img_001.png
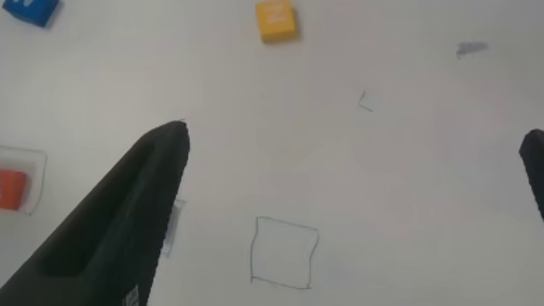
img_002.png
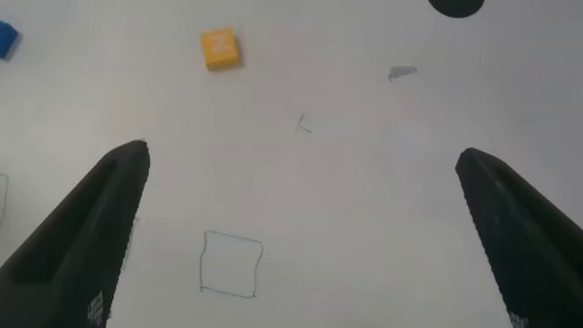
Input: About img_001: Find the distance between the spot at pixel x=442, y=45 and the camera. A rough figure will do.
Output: approx. 376 mm
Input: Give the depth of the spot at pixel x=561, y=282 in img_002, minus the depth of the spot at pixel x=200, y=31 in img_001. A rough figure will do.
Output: -313 mm
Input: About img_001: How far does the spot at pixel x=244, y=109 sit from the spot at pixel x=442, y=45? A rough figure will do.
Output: approx. 177 mm
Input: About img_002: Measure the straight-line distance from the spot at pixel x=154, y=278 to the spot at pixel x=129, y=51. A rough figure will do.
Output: approx. 205 mm
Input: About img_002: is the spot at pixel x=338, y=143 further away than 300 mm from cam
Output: yes
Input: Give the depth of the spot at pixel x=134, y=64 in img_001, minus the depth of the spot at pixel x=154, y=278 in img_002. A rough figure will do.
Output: 52 mm
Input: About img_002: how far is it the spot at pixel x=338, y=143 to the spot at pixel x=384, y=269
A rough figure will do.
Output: approx. 115 mm
